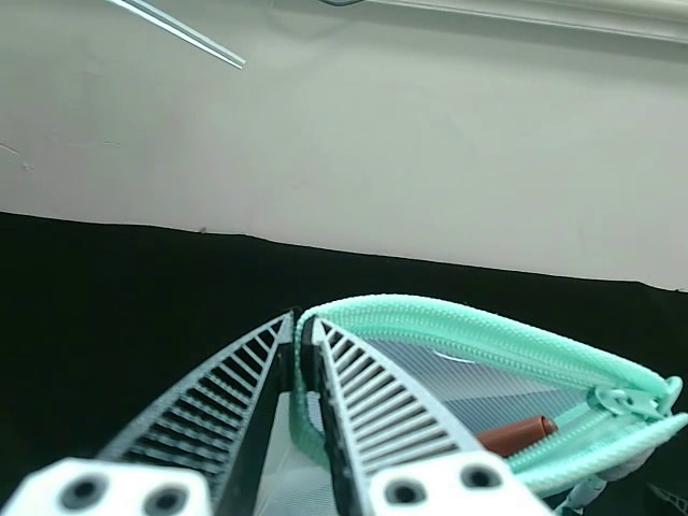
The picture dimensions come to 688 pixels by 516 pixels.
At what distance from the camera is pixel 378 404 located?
0.316ft

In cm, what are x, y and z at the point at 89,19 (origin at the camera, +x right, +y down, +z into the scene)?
(-27.4, -26.6, 53.0)

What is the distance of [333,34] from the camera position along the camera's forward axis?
1.742 ft

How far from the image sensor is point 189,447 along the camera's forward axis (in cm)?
8.7

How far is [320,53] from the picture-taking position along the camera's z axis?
1.756ft

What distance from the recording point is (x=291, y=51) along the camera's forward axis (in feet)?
1.757

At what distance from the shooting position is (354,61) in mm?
535

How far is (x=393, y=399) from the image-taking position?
97 mm

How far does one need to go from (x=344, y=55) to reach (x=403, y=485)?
0.532 m

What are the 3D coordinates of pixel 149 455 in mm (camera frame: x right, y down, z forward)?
(-33, 33, 84)

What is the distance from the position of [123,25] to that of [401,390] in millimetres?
575

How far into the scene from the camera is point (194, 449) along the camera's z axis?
0.087 m
